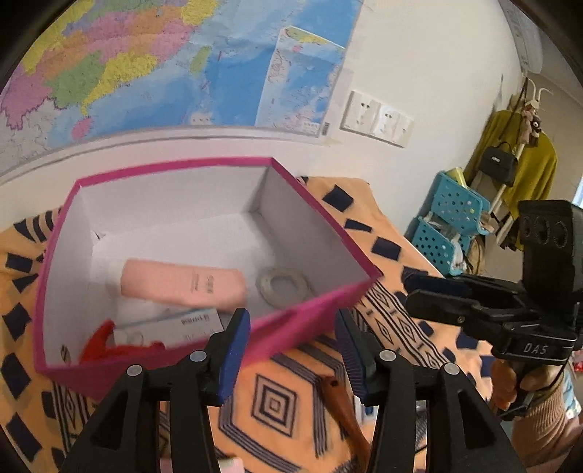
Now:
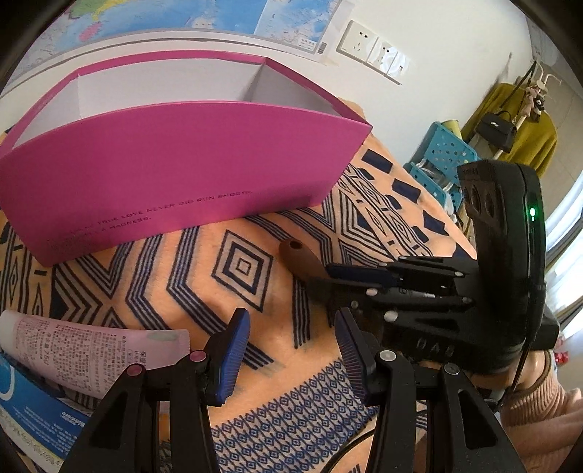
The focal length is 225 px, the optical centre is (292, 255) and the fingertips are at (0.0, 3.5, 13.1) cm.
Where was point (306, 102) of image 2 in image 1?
[315, 223]
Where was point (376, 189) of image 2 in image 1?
[386, 288]
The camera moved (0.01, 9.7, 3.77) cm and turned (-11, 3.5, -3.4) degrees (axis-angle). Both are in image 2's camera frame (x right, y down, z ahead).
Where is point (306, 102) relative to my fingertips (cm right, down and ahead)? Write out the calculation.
Same point in image 1: (315, 223)
Lens distortion: too large to triangulate
Depth ≈ 21.6 cm
Right of the camera ≈ 1.6 cm
Down from the camera ≈ -17.8 cm
From the fingertips = (right, down, depth) − fingertips = (1.6, -17.8, 21.6) − (0.0, 3.5, 13.1) = (1.6, -21.3, 8.5) cm
Is that point where the fingertips would close? no
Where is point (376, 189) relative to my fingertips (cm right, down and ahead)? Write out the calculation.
Same point in image 1: (386, 288)
Lens distortion: too large to triangulate
Depth ≈ 31.8 cm
Right of the camera ≈ 13.0 cm
Down from the camera ≈ -10.3 cm
From the fingertips = (right, down, depth) − fingertips = (13.0, -10.3, 31.8) − (0.0, 3.5, 13.1) = (13.0, -13.8, 18.7) cm
Is that point where the fingertips would close? no
